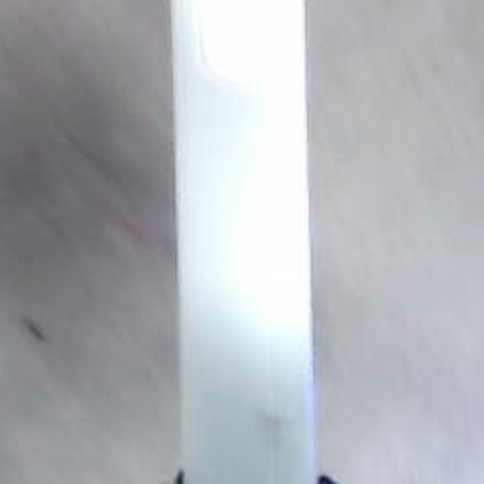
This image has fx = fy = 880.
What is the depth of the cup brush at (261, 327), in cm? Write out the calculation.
Actual size ≈ 1.8 cm
Edge pixels: (179, 329), (311, 327)
Size in pixels = sqrt((311 - 179)^2 + (329 - 327)^2) = 132 px
Distance = focal length * actual size / size in pixels = 880 * 1.8 / 132 = 12.0 cm
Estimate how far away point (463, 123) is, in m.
0.27
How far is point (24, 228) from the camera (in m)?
0.27
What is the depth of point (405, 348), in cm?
25.9
